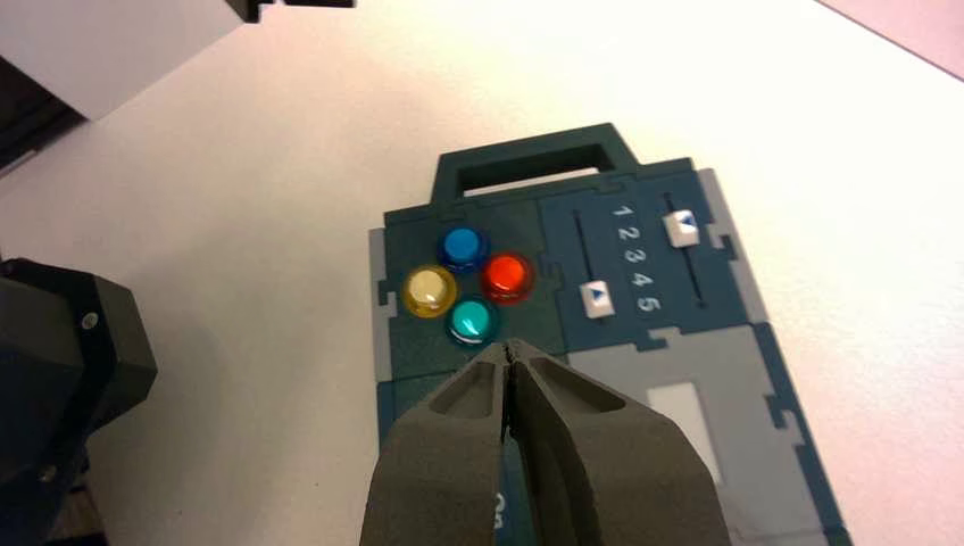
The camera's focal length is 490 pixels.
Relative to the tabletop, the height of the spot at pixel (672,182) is 0.086 m.
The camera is 0.352 m above the tabletop.
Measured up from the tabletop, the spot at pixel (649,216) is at 0.086 m.
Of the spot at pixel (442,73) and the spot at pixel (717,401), the spot at pixel (442,73) is lower.
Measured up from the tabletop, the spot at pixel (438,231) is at 0.086 m.
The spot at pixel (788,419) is 0.085 m above the tabletop.
